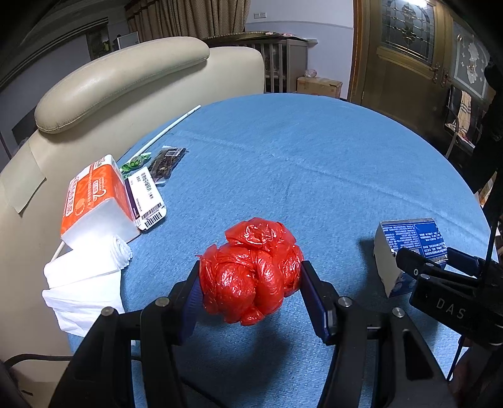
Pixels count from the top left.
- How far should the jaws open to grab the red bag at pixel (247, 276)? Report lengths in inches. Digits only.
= 1.8
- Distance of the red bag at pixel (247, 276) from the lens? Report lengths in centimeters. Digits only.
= 9.6
